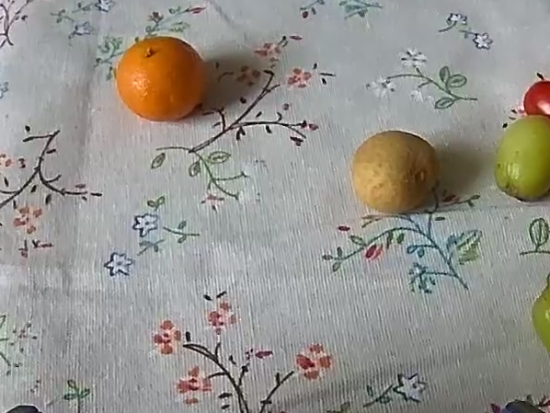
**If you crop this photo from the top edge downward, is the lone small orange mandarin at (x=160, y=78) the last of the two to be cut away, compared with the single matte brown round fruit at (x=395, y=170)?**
no

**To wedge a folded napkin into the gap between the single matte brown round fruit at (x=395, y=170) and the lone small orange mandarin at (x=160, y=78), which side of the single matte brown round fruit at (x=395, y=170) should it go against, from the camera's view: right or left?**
left

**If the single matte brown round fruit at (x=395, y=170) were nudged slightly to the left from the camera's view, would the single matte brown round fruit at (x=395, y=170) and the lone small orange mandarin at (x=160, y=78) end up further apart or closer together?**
closer together

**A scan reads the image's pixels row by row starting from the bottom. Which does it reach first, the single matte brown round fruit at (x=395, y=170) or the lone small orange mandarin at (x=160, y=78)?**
the single matte brown round fruit

